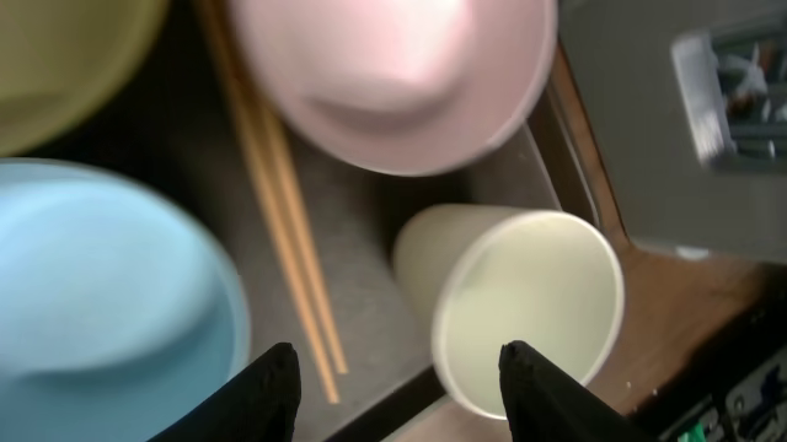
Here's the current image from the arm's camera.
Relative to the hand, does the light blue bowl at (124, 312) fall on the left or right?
Left.

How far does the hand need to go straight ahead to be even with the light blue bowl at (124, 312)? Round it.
3 inches.

